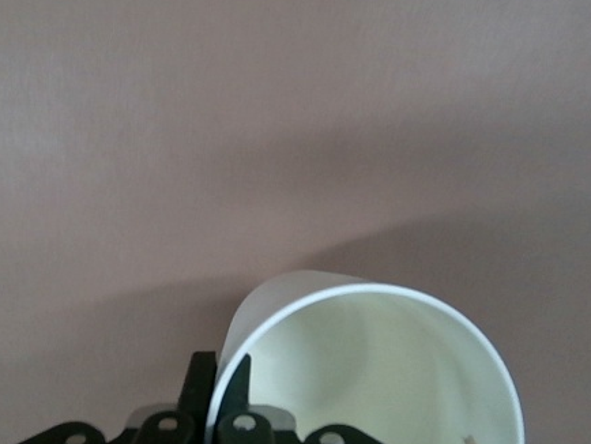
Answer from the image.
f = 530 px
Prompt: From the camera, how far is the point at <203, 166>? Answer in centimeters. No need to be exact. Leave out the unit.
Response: 23

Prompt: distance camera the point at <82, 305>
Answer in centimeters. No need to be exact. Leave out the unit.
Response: 24

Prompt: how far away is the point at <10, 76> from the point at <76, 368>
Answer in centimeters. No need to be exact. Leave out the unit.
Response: 14

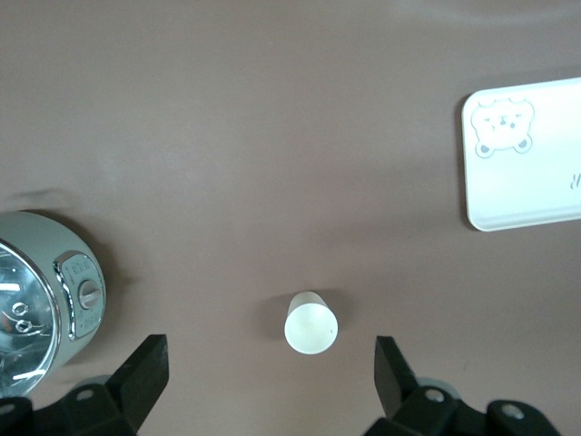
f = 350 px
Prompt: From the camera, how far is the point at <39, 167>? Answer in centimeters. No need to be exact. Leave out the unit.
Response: 54

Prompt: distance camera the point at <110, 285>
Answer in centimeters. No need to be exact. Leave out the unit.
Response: 57

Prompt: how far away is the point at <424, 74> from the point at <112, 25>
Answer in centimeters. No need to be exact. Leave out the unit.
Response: 47

